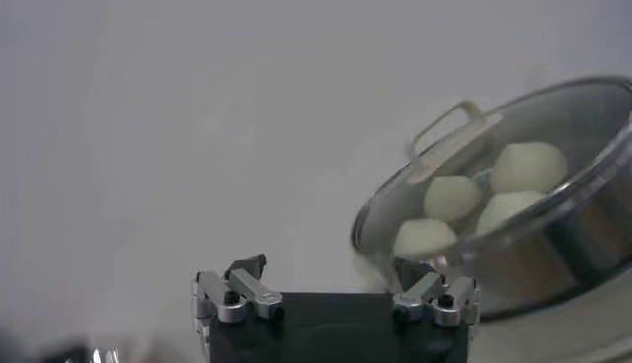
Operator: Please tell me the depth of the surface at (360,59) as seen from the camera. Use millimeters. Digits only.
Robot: 641
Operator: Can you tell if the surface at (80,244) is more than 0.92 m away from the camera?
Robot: No.
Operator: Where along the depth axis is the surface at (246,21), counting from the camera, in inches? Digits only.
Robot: 24.3
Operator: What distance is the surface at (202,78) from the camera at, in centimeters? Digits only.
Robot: 62.1
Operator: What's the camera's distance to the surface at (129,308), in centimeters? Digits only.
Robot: 63.2
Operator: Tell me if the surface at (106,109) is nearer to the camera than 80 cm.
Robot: Yes.
